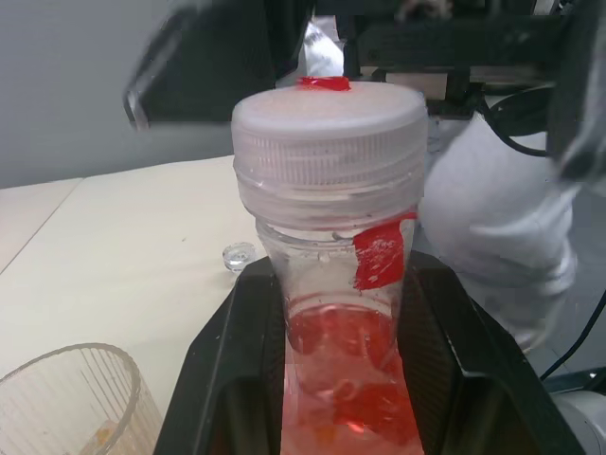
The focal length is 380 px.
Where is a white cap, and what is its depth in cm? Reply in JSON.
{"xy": [327, 160], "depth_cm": 5.7}
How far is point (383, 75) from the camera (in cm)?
11.3
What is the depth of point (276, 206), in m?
0.06
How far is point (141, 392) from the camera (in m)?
0.15
